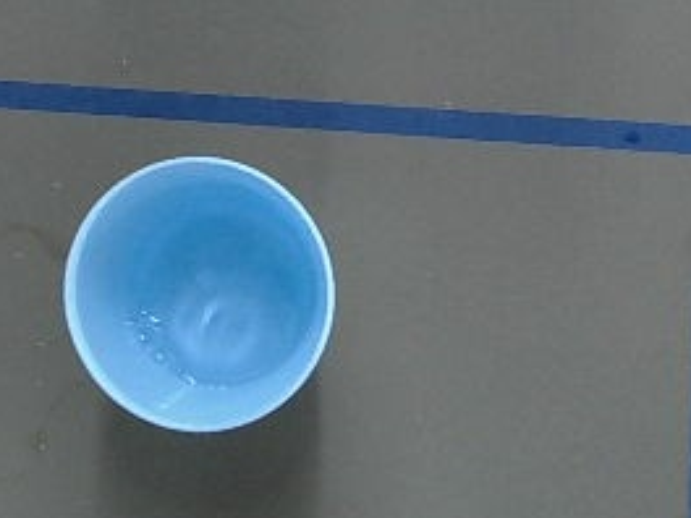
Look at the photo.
1. Can you tell if the spot at column 260, row 22 is more than 10 in away from the camera? (Y/N)
Y
2. Can you tell if the spot at column 430, row 200 is more than 23 in away from the camera? (Y/N)
N
3. Can you tell if the spot at column 137, row 398 is more than 8.5 in away from the camera? (Y/N)
Y
4. Can you tell if the spot at column 333, row 64 is more than 41 in away from the camera? (Y/N)
N
5. Can you tell if the spot at column 448, row 239 is more than 30 in away from the camera? (Y/N)
N
